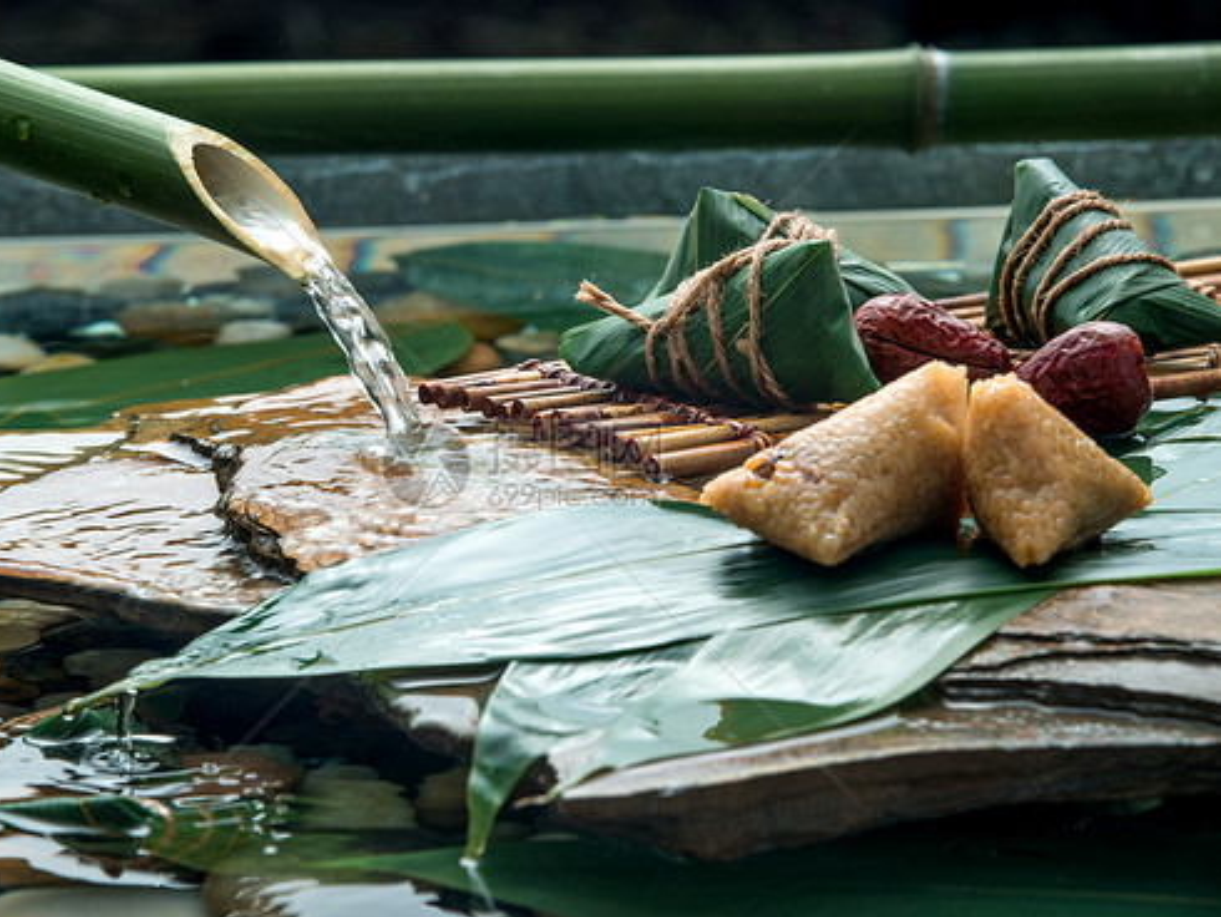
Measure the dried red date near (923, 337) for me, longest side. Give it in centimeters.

4.0 cm

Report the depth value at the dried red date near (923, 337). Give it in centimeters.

58.3 cm

